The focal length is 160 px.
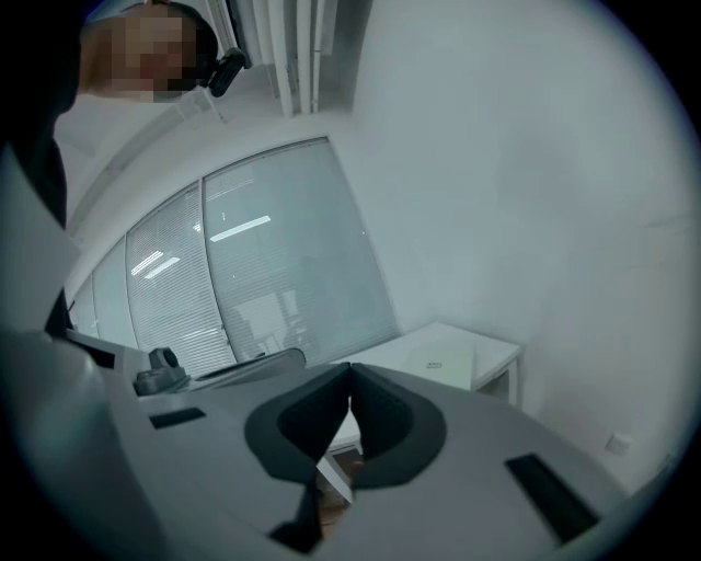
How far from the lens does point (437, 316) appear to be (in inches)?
41.70

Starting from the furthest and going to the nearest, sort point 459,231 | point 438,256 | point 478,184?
point 438,256
point 459,231
point 478,184

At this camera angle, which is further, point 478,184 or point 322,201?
point 322,201

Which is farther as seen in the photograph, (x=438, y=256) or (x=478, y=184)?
(x=438, y=256)

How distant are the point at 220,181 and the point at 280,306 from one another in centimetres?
108.9

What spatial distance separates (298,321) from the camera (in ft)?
3.206

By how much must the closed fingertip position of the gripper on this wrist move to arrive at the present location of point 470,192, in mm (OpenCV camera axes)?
(475, -411, 433)

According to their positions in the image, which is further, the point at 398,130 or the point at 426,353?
the point at 398,130

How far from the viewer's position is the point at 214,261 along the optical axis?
92.0cm

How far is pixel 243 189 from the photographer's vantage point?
97.5 cm

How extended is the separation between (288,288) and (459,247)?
0.975m

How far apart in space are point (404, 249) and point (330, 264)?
507 mm

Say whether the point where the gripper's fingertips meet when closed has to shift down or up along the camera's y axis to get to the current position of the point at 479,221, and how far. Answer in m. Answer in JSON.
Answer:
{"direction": "up", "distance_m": 0.293}

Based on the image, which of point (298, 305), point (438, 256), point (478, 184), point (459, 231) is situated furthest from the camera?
point (298, 305)

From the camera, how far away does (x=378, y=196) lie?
3.550 ft

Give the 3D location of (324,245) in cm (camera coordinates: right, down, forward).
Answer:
(-18.9, -22.3, 102.8)

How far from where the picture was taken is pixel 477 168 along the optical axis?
0.462 metres

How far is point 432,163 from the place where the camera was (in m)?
0.652

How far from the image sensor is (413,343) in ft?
2.797

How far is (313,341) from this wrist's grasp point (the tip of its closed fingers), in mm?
966

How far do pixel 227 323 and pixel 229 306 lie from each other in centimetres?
11.8

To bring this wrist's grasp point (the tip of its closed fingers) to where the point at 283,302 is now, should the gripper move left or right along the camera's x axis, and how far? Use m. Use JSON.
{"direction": "left", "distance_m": 0.435}

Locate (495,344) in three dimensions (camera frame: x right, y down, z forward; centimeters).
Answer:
(56.5, 25.5, 51.8)

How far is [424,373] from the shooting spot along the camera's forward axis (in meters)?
0.486

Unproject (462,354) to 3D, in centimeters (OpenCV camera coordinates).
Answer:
(40.1, 27.2, 51.8)

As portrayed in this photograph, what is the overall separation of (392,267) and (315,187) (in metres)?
0.765

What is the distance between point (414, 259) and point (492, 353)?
0.741 m
